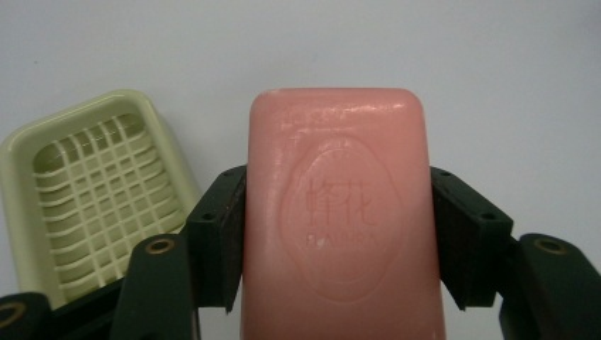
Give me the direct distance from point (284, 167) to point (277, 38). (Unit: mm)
198
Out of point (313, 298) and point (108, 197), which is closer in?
point (313, 298)
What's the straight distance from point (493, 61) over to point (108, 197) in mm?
289
